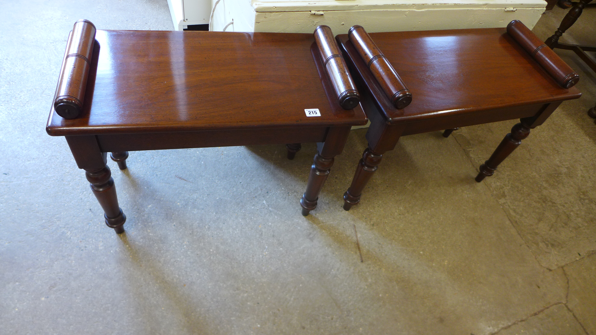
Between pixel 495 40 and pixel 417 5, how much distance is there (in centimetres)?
35

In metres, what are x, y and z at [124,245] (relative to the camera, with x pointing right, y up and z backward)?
(-0.62, -0.28, -1.34)

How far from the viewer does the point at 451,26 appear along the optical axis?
60.4 inches

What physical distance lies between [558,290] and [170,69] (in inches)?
63.8

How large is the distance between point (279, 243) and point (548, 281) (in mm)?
1072

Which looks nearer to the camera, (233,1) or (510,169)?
(233,1)

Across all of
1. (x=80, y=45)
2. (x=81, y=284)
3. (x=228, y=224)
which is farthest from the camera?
(x=228, y=224)

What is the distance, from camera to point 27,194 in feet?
4.65

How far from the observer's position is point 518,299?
4.63ft

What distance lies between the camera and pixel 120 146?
979mm

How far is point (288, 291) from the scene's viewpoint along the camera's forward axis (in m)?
1.31

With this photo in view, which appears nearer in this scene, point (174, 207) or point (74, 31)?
point (74, 31)

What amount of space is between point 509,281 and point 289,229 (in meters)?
0.88

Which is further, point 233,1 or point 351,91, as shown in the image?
point 233,1

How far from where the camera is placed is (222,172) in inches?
63.5

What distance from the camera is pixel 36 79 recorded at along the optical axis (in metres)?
1.80

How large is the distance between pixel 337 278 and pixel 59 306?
3.00 ft

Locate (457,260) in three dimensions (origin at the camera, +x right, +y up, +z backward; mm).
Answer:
(632, -368, -1484)

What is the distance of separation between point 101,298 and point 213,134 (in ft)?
2.24

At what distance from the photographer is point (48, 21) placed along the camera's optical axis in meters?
2.13

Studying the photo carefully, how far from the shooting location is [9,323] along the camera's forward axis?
3.71ft

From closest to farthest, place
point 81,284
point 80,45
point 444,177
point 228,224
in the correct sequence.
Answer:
point 80,45 < point 81,284 < point 228,224 < point 444,177

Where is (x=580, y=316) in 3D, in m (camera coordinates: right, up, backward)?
(1.06, -0.56, -1.40)
